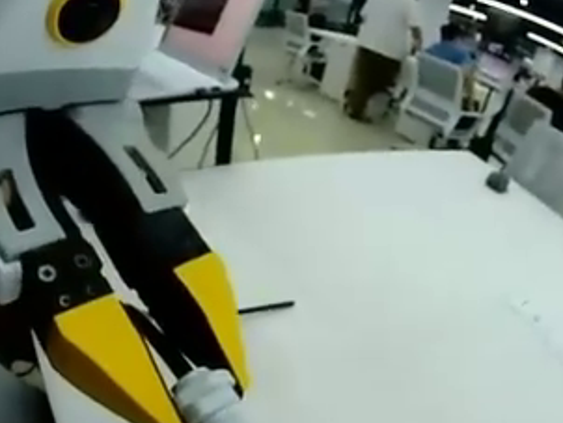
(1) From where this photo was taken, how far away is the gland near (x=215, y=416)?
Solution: 0.10 metres
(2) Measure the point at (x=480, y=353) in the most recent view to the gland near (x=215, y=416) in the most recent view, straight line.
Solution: 0.41 metres
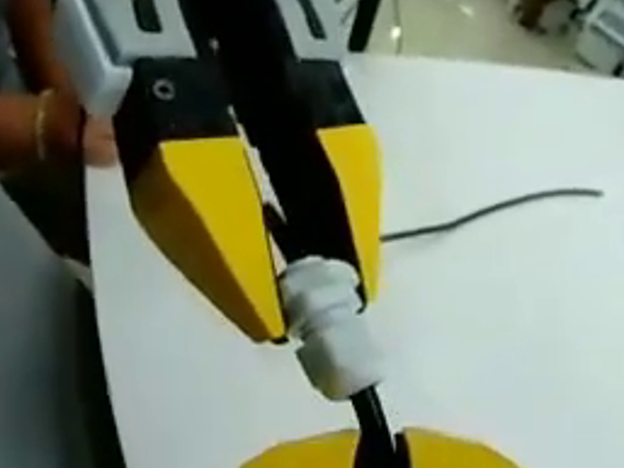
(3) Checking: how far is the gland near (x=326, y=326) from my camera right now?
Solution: 0.11 metres
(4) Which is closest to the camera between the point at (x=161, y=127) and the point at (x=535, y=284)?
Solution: the point at (x=161, y=127)
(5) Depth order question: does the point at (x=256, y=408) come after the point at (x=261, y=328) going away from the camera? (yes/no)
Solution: yes
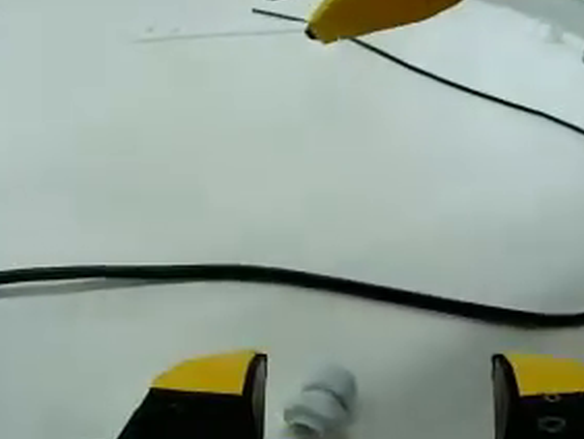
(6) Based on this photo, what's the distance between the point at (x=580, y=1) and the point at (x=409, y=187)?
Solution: 2.44 metres
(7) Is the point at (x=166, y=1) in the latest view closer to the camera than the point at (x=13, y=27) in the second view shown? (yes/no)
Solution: no
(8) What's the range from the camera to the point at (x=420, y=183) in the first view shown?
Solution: 0.80 metres
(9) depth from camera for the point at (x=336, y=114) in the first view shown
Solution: 3.75 metres
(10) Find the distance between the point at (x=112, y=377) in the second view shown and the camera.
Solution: 0.29 metres
